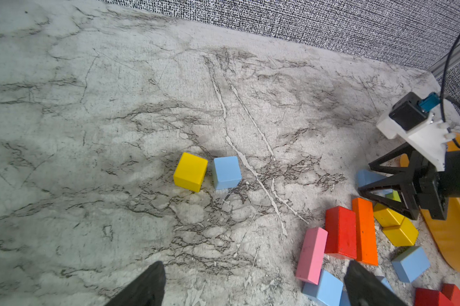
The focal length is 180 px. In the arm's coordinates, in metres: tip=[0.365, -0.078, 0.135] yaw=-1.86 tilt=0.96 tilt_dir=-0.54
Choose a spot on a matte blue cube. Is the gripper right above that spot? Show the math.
Matte blue cube: at (225, 169)
Going straight down, the gripper lands at: (215, 264)
Offset right in the picture ≈ -0.001 m
Offset up in the picture ≈ 0.094 m
Picture right, in the arm's axes = (cos(yaw), sin(yaw)) = (cos(-1.86), sin(-1.86)) = (-0.285, -0.958)
Picture up, in the arm's axes = (-sin(yaw), cos(yaw)) = (0.958, -0.285)
Move = offset right × picture right + offset up × picture up = -0.001 × (-0.285, -0.958) + 0.094 × (0.958, -0.285) = (0.090, -0.026) m
Target = tip + move = (0.365, -0.078) + (0.090, -0.026) = (0.455, -0.104) m
Distance to move = √(0.090² + (-0.026)²) = 0.094 m
Lined up (within 0.02 m)? 0.094 ≥ 0.02, so no
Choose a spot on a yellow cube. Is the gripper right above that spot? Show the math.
Yellow cube: at (191, 170)
Going straight down, the gripper lands at: (215, 264)
Offset right in the picture ≈ -0.039 m
Offset up in the picture ≈ 0.088 m
Picture right, in the arm's axes = (cos(yaw), sin(yaw)) = (cos(-1.86), sin(-1.86)) = (-0.285, -0.958)
Picture up, in the arm's axes = (-sin(yaw), cos(yaw)) = (0.958, -0.285)
Move = offset right × picture right + offset up × picture up = -0.039 × (-0.285, -0.958) + 0.088 × (0.958, -0.285) = (0.095, 0.012) m
Target = tip + move = (0.365, -0.078) + (0.095, 0.012) = (0.460, -0.066) m
Distance to move = √(0.095² + 0.012²) = 0.096 m
Lined up (within 0.02 m)? 0.096 ≥ 0.02, so no
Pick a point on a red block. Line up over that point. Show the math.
Red block: at (340, 219)
Going straight down, the gripper lands at: (215, 264)
Offset right in the picture ≈ 0.153 m
Offset up in the picture ≈ 0.049 m
Picture right, in the arm's axes = (cos(yaw), sin(yaw)) = (cos(-1.86), sin(-1.86)) = (-0.285, -0.958)
Picture up, in the arm's axes = (-sin(yaw), cos(yaw)) = (0.958, -0.285)
Move = offset right × picture right + offset up × picture up = 0.153 × (-0.285, -0.958) + 0.049 × (0.958, -0.285) = (0.003, -0.161) m
Target = tip + move = (0.365, -0.078) + (0.003, -0.161) = (0.368, -0.239) m
Distance to move = √(0.003² + (-0.161)²) = 0.161 m
Lined up already (within 0.02 m)? 0.161 ≥ 0.02, so no
